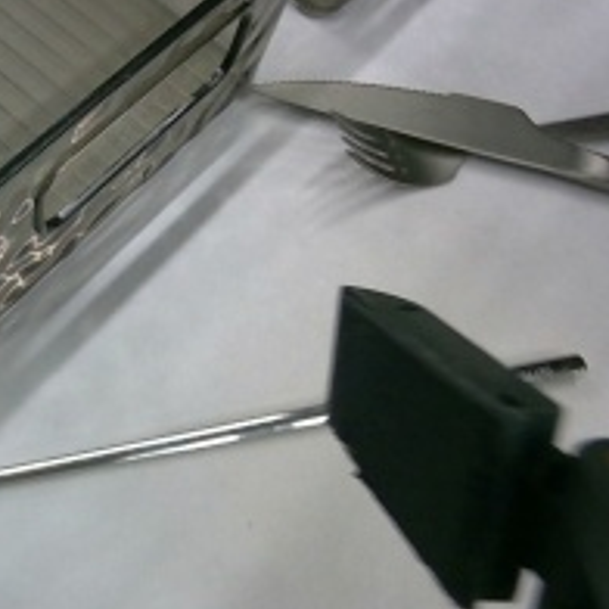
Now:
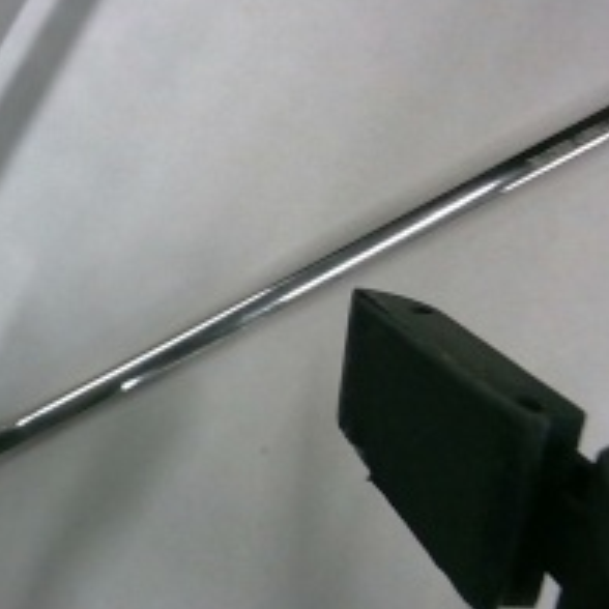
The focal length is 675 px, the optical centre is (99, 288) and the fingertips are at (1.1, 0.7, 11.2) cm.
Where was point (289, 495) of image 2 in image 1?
[262, 560]
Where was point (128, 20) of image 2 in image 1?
[226, 232]
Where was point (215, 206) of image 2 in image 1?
[255, 357]
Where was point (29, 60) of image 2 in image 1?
[159, 240]
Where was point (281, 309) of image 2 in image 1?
[283, 433]
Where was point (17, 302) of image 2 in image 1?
[112, 381]
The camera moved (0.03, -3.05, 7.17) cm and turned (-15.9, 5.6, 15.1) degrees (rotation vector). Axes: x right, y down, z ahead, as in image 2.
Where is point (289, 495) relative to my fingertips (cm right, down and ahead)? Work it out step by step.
In image 1: (262, 560)
Lens distortion: small
Without the rotation = (262, 560) rotated by (15.9, -5.6, -15.1) degrees = (223, 320)
Shift in y = 320 - 495 = -175 px
Pixels from centre = 320 - 288 = 32 px
Depth = (focal length * move down - pixels from centre * move ahead) / shift = (675 * (-3.05) - 32 * 7.17) / (-175) = (-2058.75 - 229.44) / (-175) = -2288.19 / (-175) = 13.1 cm
Right of the camera = (x - centre x) * depth / focal length = (289 - 99) * 13.1 / 675 = 3.7 cm
Down from the camera = (y - centre y) * depth / focal length = (495 - 288) * 13.1 / 675 = 4.0 cm
Offset = (right, down, depth) - fingertips = (3.7, 4.0, 13.1) - (1.1, 0.7, 11.2) = (2.6, 3.3, 1.9) cm
Is that point where the fingertips would close? no
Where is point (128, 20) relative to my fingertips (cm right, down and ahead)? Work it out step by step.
In image 1: (226, 232)
Lens distortion: small
Without the rotation = (226, 232) rotated by (15.9, -5.6, -15.1) degrees = (120, 13)
Shift in x = 120 - 128 = -8 px, too small to triangulate
Depth ~ 14.2 cm
Right of the camera = (x - centre x) * depth / focal length = (128 - 99) * 14.2 / 675 = 0.6 cm
Down from the camera = (y - centre y) * depth / focal length = (20 - 288) * 14.2 / 675 = -5.6 cm
Offset = (right, down, depth) - fingertips = (0.6, -5.6, 14.2) - (1.1, 0.7, 11.2) = (-0.5, -6.3, 3.0) cm
Is that point where the fingertips would close? no
